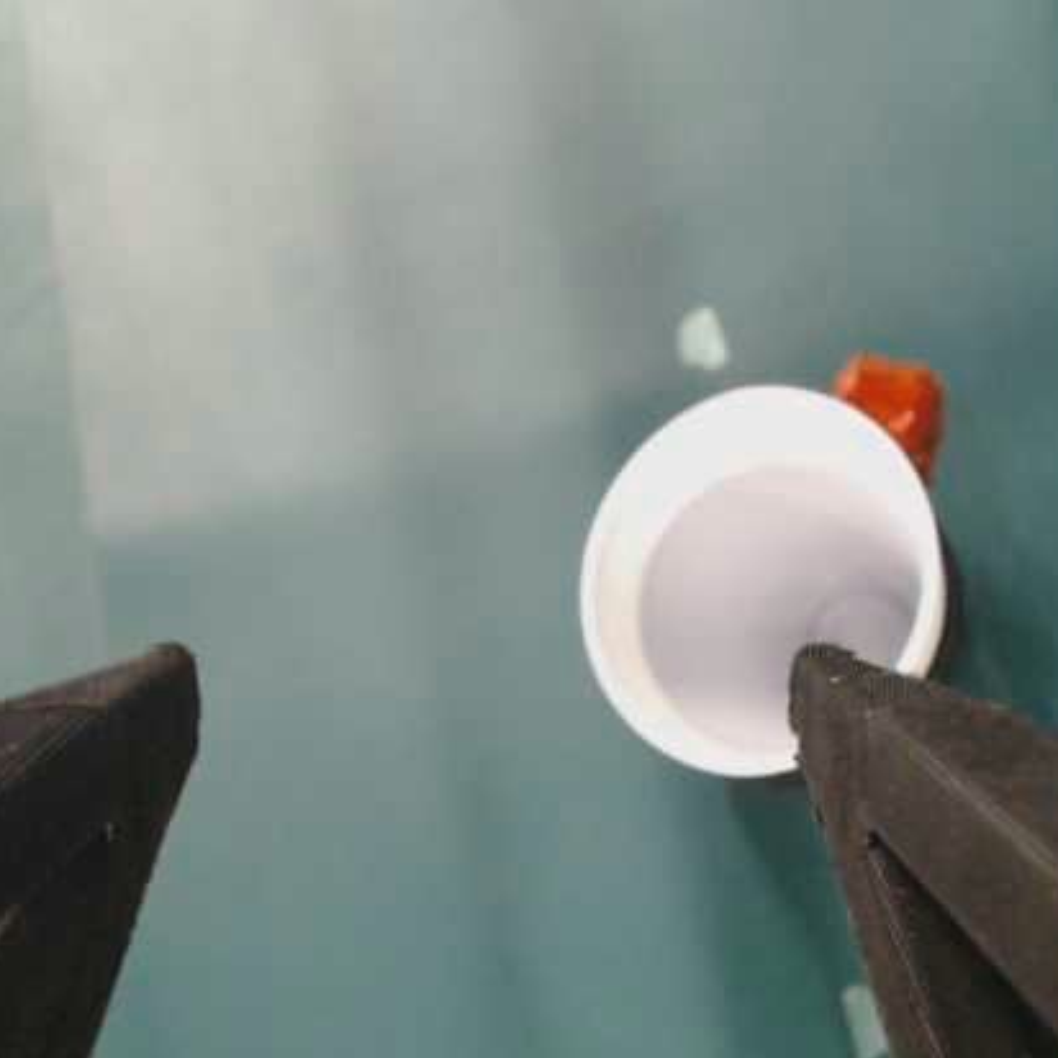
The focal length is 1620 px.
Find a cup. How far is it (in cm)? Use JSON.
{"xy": [766, 581], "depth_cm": 39.6}
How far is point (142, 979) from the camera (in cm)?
44.0
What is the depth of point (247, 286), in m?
0.477
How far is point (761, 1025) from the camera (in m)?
0.402
